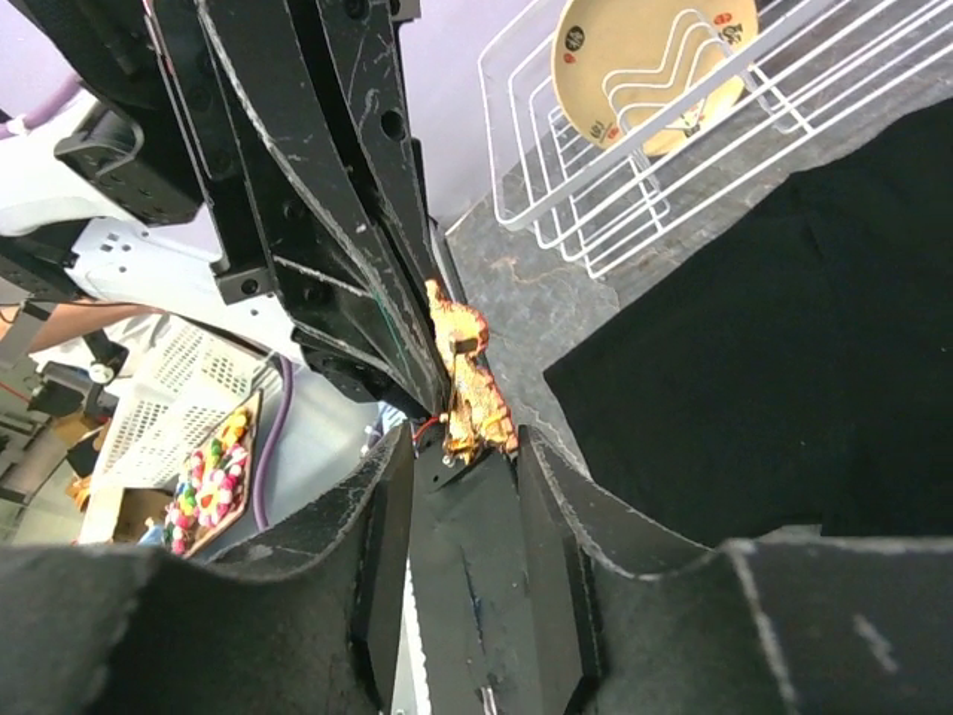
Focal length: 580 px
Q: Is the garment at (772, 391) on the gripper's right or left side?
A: Right!
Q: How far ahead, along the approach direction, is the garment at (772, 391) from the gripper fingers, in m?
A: 0.119 m along the approach axis.
